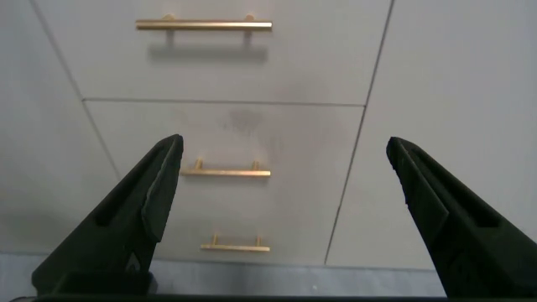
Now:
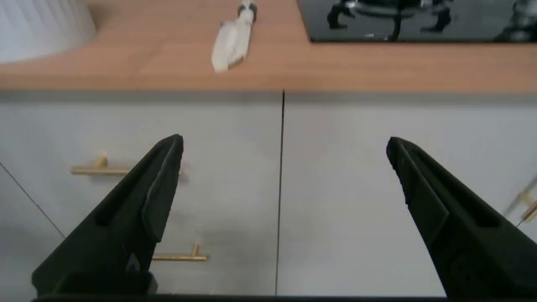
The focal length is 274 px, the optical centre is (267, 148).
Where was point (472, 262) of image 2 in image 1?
on the gripper
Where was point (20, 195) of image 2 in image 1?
[54, 94]
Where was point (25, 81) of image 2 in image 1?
out of view
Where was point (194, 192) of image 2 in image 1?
[260, 93]
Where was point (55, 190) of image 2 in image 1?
[97, 85]
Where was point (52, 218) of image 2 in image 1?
[86, 132]
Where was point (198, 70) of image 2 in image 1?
out of view
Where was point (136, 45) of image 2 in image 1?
out of view
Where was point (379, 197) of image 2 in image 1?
[474, 110]
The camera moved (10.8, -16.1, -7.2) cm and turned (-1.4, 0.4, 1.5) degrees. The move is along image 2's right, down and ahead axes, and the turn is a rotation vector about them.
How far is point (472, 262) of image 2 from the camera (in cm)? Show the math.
Match in image 1: it moves with the camera, so can't triangulate
Depth ≈ 7.4 cm
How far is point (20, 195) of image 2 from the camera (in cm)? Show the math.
Match in image 1: (54, 94)
Lens distortion: small
Corrected for the turn = (54, 94) rotated by (1.4, -0.4, -1.5) degrees = (48, 92)
Disparity in y = 92 - 195 = -103 px
Pixels from centre = 92 - 148 = -56 px
Depth = (focal length × move down - pixels from centre × move ahead) / disparity = (274 × (-16.1) - (-56) × (-7.2)) / (-103) = (-4411.4 - 403.2) / (-103) = -4814.6 / (-103) = 46.7 cm
